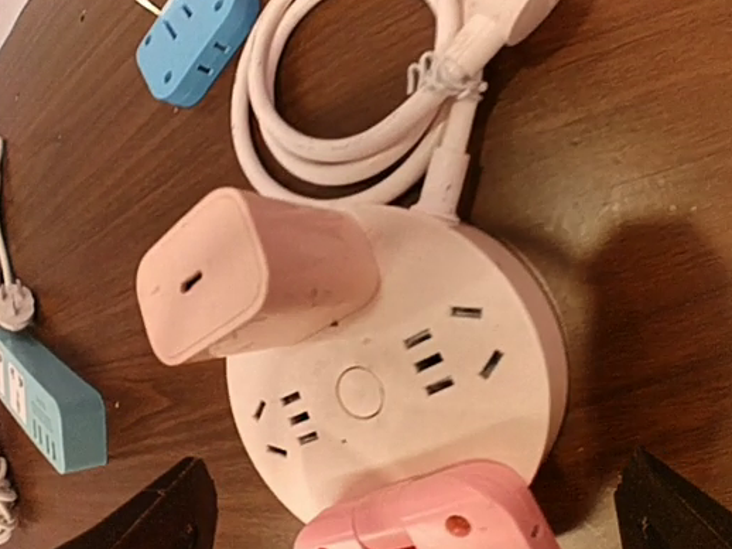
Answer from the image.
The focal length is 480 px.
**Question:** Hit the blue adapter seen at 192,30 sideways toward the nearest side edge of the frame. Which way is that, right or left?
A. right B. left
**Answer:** B

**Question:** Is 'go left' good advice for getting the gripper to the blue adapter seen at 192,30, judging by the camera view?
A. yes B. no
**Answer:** A

